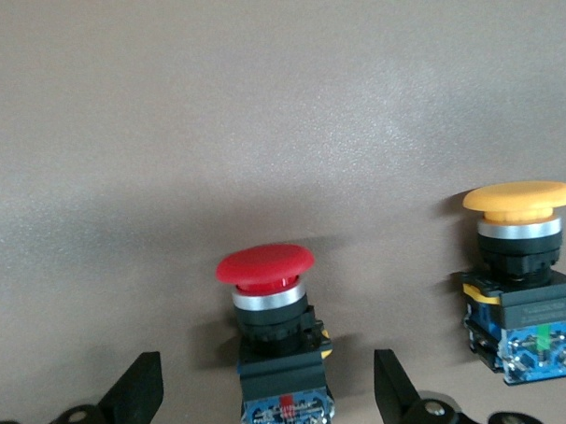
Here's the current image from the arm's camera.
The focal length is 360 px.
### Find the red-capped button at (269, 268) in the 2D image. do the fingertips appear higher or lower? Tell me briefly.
The fingertips are lower in the 2D image.

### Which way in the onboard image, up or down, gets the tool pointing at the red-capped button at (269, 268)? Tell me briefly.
Up from the camera's view.

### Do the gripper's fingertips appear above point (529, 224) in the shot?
No.

